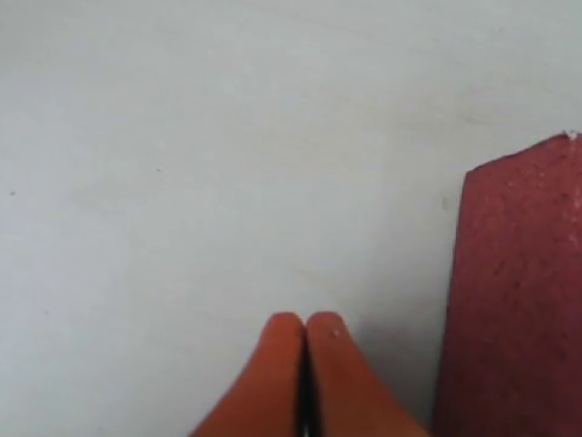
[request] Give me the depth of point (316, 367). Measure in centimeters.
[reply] Depth: 9.4 centimeters.
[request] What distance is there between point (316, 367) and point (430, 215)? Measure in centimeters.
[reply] Just about 8.7 centimeters.
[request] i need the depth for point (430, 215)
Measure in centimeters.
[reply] Roughly 16.9 centimeters from the viewpoint.
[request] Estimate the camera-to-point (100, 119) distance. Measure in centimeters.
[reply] Around 15.7 centimeters.
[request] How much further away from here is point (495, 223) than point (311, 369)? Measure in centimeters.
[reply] It's 4.8 centimeters deeper.
